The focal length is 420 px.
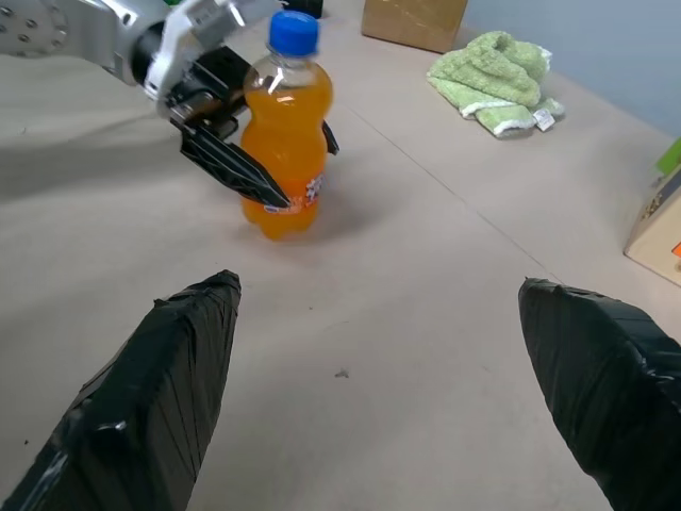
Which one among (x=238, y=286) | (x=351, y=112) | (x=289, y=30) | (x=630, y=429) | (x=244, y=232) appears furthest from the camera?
(x=351, y=112)

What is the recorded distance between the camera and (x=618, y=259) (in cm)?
36.5

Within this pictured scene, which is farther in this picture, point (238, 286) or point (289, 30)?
point (289, 30)

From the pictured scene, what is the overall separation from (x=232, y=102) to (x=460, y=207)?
0.706 feet

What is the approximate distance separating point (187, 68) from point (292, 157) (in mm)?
81

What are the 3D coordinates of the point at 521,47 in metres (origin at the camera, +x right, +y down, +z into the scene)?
(0.225, -0.251, 0.504)

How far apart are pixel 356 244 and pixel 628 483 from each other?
0.265 m

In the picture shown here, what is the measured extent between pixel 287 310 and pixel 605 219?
0.327 metres

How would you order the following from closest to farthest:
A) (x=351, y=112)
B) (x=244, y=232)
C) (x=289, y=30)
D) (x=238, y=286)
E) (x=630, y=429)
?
(x=630, y=429), (x=238, y=286), (x=289, y=30), (x=244, y=232), (x=351, y=112)

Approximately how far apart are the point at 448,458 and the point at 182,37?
0.901ft

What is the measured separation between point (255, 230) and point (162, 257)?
6.8 centimetres

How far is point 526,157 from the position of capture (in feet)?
1.536

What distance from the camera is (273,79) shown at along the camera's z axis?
0.778ft

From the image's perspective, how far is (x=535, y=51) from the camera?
1.687ft

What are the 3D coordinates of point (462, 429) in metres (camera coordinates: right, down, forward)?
(0.072, 0.099, 0.237)

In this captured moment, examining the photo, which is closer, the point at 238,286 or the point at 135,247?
the point at 238,286

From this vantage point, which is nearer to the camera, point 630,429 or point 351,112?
point 630,429

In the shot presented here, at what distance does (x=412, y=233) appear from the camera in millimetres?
342

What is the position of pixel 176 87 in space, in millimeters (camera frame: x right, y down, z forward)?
(-97, -102, 255)

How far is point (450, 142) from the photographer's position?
0.461 m

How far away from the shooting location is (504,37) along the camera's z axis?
487mm

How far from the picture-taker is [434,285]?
30.9 centimetres

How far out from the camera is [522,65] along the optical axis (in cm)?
50.5
